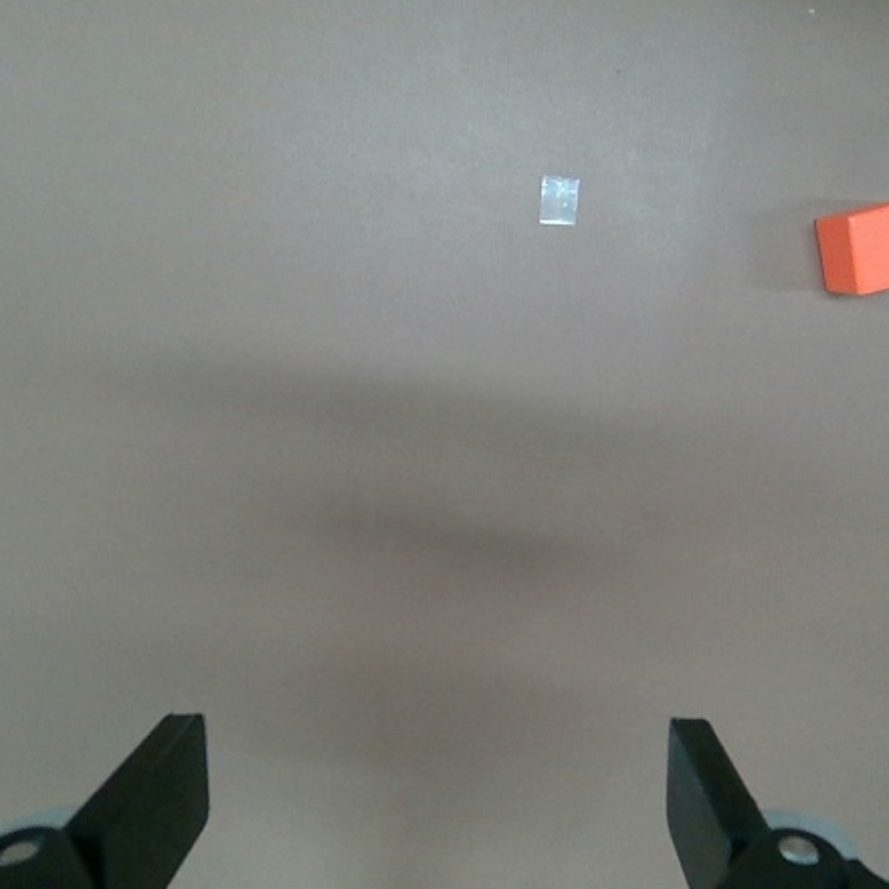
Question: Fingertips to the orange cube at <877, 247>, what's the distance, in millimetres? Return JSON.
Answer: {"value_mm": 441}

